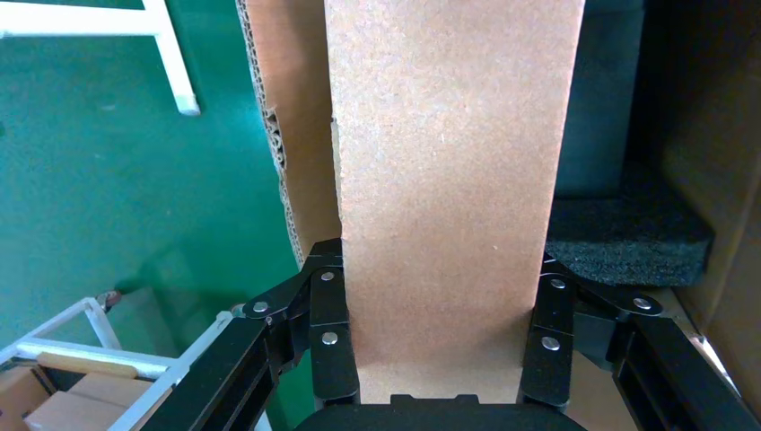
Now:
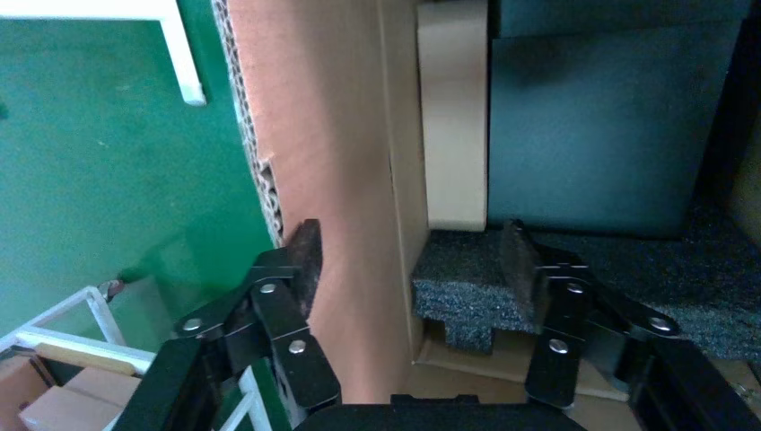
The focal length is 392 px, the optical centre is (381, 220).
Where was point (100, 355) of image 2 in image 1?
[102, 360]
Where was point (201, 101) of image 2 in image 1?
[195, 111]
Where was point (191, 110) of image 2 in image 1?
[184, 121]
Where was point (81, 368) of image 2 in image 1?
[83, 374]
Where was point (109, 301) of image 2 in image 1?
[107, 311]
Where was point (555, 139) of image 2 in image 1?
hidden
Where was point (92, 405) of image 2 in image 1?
[97, 407]
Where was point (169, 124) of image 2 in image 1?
[161, 135]
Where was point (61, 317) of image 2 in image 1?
[60, 328]
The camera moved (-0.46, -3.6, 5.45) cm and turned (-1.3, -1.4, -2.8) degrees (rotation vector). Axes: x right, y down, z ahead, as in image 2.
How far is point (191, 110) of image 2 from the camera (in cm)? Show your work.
Same point in image 1: (184, 121)
Lens distortion: small
Corrected for the turn = (184, 121) rotated by (1.3, 1.4, 2.8) degrees = (200, 103)
Parallax in x = 200 - 191 = 9 px, too small to triangulate
Depth ~ 107.6 cm
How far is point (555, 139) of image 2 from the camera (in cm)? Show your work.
Same point in image 1: hidden, so can't triangulate
Depth ~ 32.0 cm
